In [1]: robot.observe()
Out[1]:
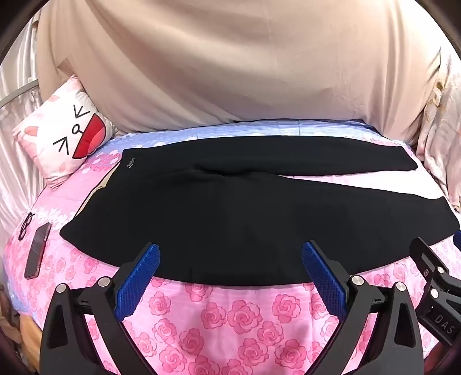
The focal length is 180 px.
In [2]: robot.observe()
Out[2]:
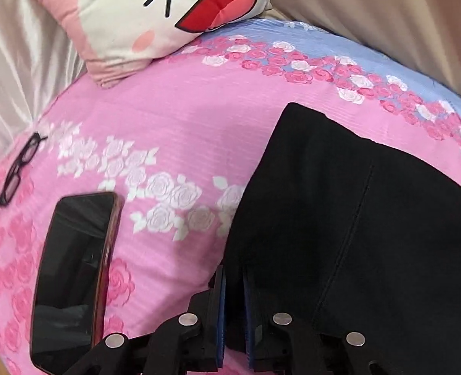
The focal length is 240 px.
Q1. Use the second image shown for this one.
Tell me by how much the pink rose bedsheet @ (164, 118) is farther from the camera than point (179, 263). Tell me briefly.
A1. Approximately 9.2 centimeters.

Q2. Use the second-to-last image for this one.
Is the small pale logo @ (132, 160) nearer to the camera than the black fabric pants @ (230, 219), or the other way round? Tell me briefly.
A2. Should be the black fabric pants.

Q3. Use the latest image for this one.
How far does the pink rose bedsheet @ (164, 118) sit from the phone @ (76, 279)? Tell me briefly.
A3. Somewhere around 18.2 centimeters.

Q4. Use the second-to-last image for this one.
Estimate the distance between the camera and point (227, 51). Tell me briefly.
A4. Roughly 32.5 centimeters.

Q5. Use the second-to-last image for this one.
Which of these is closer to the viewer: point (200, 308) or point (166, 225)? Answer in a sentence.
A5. I'd say point (200, 308).

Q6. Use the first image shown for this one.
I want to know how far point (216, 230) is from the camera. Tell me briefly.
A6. Estimated at 24.8 centimeters.

